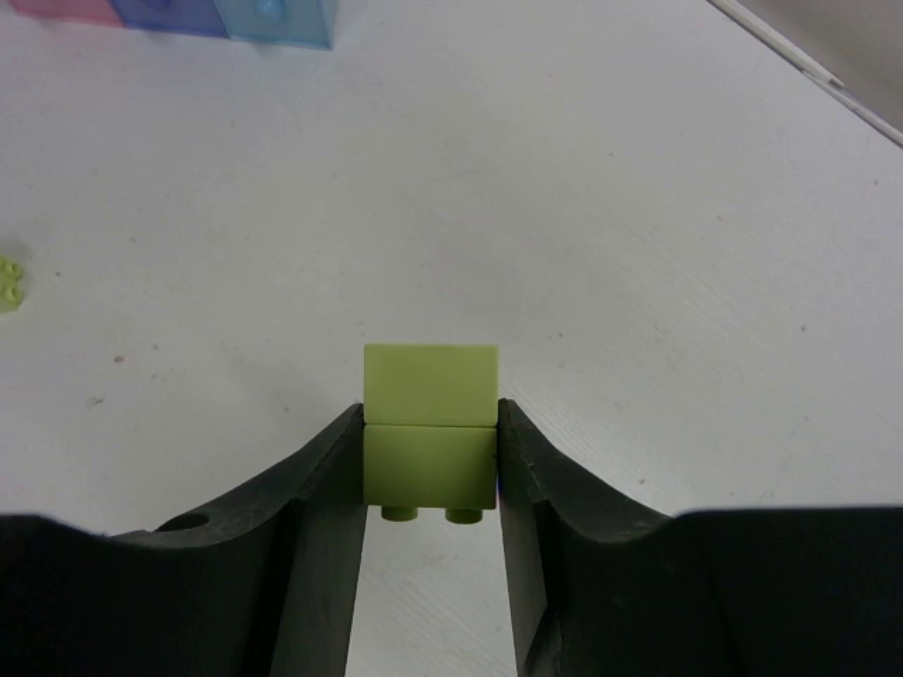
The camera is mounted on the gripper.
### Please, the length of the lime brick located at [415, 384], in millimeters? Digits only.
31

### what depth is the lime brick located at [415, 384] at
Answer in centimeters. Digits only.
13.1

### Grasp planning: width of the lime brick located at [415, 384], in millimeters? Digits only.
19

